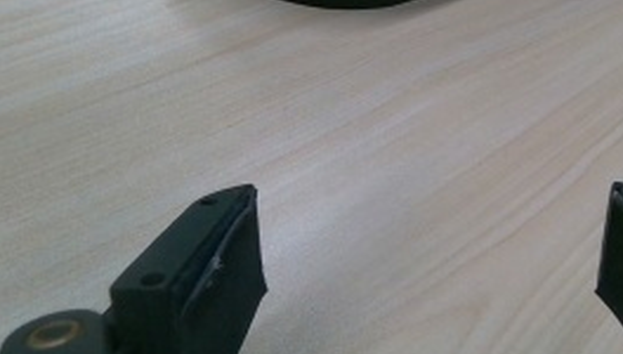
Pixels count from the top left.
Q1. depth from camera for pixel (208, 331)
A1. About 7.7 cm.

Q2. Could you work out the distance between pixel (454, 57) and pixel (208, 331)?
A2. About 16.5 cm.

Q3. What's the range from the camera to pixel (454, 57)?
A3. About 20.6 cm.

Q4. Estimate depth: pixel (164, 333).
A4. About 6.9 cm.

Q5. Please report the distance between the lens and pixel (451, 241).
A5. About 16.3 cm.

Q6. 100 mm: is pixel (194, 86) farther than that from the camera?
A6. Yes.

